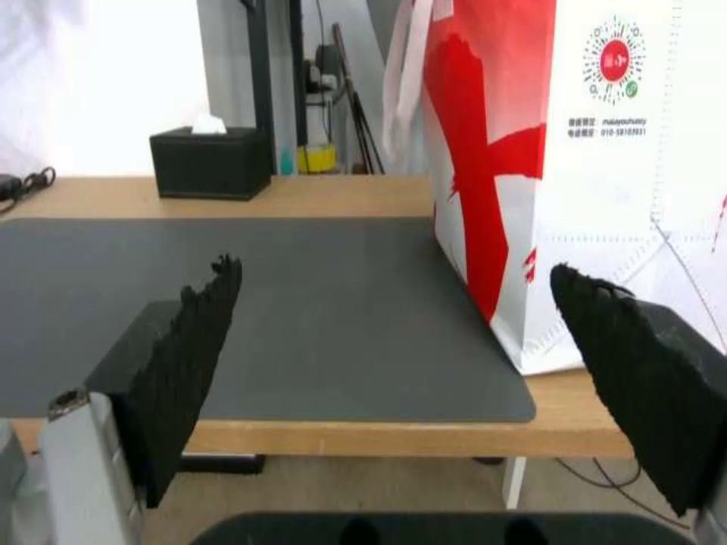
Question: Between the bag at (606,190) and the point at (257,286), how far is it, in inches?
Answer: 14.8 inches.

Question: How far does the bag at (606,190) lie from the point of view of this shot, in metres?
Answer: 0.284 metres.

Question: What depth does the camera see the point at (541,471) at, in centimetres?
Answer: 128.9 centimetres.

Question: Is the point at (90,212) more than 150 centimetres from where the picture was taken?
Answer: No.

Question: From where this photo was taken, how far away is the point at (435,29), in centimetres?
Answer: 32.8 centimetres.

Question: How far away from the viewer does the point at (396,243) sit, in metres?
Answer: 0.556 metres.

